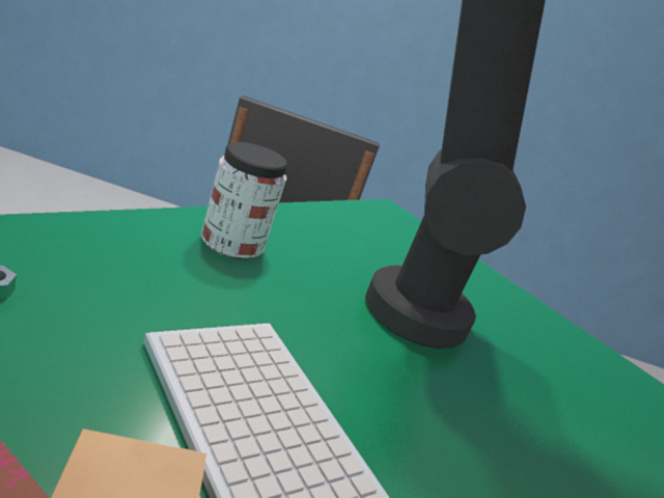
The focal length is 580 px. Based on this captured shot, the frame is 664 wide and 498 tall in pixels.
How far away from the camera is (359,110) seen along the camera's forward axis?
2.563m

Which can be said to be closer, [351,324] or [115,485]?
[115,485]

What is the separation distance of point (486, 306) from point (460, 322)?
16.0 centimetres

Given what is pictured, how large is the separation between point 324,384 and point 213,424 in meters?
0.140

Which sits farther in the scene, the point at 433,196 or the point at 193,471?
the point at 433,196

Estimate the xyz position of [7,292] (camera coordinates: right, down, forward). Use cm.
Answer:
(-29.5, 3.9, 52.3)

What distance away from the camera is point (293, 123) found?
1.643 meters

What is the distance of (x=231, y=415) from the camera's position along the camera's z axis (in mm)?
466

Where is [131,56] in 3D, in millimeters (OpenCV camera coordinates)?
(-889, -852, 2550)

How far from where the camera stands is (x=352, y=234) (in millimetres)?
909

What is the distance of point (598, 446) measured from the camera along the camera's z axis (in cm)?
62.1

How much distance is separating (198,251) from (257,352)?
0.686ft

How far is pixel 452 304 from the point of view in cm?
70.4

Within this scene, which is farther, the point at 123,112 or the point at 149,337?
the point at 123,112

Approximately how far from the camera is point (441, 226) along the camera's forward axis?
0.633m

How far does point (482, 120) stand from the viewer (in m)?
0.599

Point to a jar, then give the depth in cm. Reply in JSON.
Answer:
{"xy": [244, 200], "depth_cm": 68.3}

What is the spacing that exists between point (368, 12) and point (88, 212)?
77.88 inches
